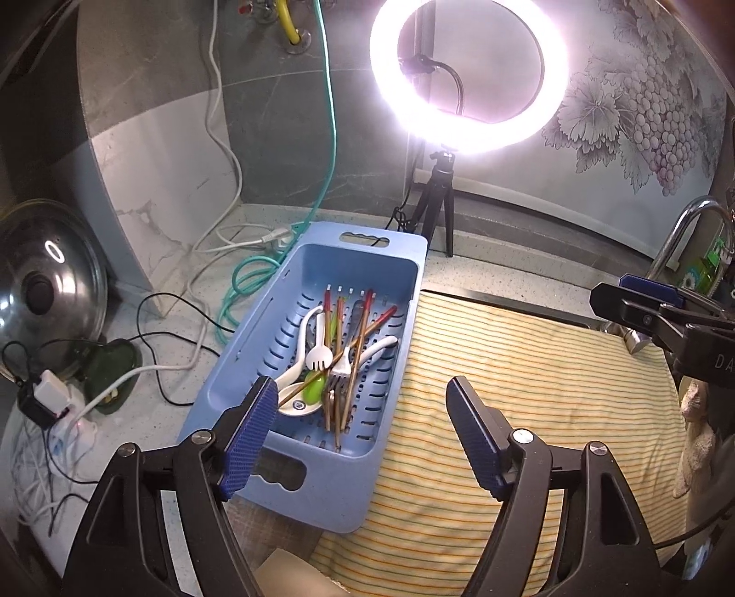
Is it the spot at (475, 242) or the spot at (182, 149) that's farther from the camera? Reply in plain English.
It would be the spot at (475, 242).

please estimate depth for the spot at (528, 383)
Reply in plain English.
Estimated at 29.5 cm.

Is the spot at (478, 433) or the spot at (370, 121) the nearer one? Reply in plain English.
That's the spot at (478, 433).

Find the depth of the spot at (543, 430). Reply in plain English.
The depth is 25.1 cm.

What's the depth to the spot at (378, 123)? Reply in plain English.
39.2 cm or so.

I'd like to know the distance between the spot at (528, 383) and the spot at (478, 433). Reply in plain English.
27.8 cm

